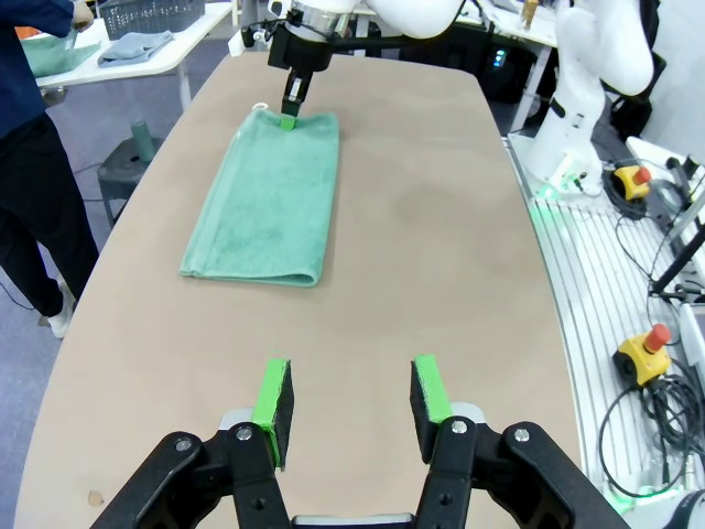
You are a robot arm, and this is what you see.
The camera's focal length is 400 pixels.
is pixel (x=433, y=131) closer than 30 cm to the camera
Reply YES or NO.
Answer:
NO
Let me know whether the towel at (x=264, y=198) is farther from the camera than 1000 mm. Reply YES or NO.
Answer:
NO
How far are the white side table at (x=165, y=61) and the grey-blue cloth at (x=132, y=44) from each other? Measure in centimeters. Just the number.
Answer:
15.4
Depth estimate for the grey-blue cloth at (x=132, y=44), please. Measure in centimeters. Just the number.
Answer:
84.6
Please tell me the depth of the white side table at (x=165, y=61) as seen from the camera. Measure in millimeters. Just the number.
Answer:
833
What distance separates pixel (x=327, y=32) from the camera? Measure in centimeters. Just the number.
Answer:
46.7
